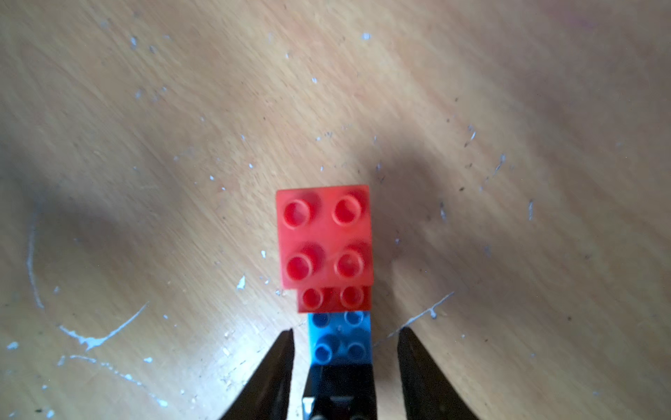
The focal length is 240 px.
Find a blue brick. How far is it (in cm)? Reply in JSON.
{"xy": [341, 344], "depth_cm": 9.5}
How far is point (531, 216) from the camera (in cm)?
13.8
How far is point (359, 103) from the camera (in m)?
0.147
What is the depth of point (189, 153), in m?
0.150
